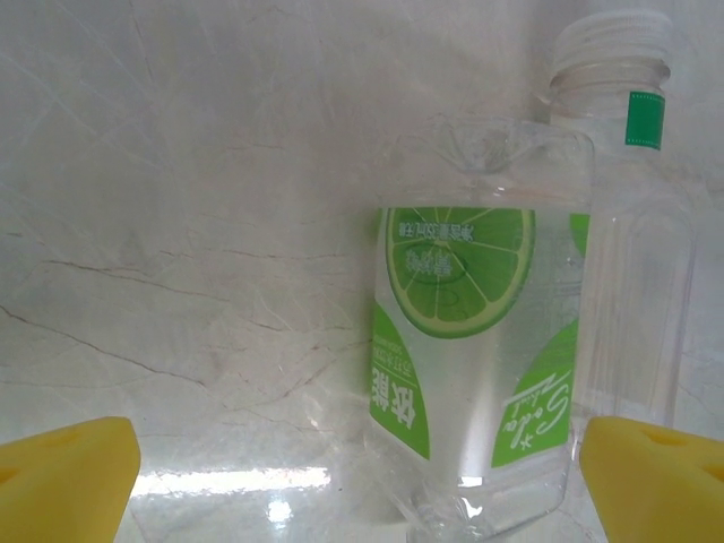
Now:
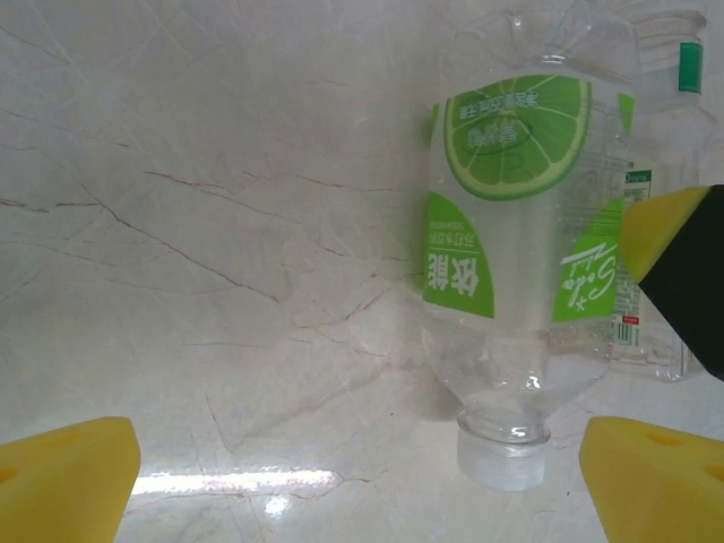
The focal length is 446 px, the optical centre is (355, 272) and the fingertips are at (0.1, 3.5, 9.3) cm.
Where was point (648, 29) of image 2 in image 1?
[608, 74]
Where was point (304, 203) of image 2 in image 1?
[233, 278]
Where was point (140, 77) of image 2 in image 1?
[32, 158]
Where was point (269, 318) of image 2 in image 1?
[196, 404]
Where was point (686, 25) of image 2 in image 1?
[648, 74]
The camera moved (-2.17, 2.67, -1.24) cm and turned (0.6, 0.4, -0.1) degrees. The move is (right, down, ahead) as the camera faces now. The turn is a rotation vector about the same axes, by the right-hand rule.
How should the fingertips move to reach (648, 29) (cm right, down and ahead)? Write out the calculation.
Match in image 1: (608, 74)
Lens distortion: small
With the camera's turn undone = (608, 74) rotated by (-0.6, -0.4, 0.1) degrees = (603, 81)
Shift in y = 81 - 29 = 52 px
Pixels from centre = 81 - 272 = -191 px
Depth = (focal length * move down - pixels from centre * move ahead) / shift = (446 * 2.67 - (-191) * (-1.24)) / 52 = (1190.82 - 236.84) / 52 = 953.98 / 52 = 18.3 cm
Right of the camera ~ 12.2 cm
Down from the camera ~ -10.1 cm
Offset = (right, down, depth) - fingertips = (12.2, -10.1, 18.3) - (0.1, 3.5, 9.3) = (12.1, -13.6, 9.0) cm
Between the fingers? no
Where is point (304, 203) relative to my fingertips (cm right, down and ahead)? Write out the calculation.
Match in image 1: (233, 278)
Lens distortion: small
With the camera's turn undone = (233, 278) rotated by (-0.6, -0.4, 0.1) degrees = (230, 282)
Shift in y = 282 - 203 = 79 px
Pixels from centre = 282 - 272 = 10 px
Depth = (focal length * move down - pixels from centre * move ahead) / shift = (446 * 2.67 - 10 * (-1.24)) / 79 = (1190.82 - (-12.4)) / 79 = 1203.22 / 79 = 15.2 cm
Right of the camera = (x - centre x) * depth / focal length = (304 - 355) * 15.2 / 446 = -1.7 cm
Down from the camera = (y - centre y) * depth / focal length = (203 - 272) * 15.2 / 446 = -2.4 cm
Offset = (right, down, depth) - fingertips = (-1.7, -2.4, 15.2) - (0.1, 3.5, 9.3) = (-1.8, -5.9, 5.9) cm
Between the fingers? no
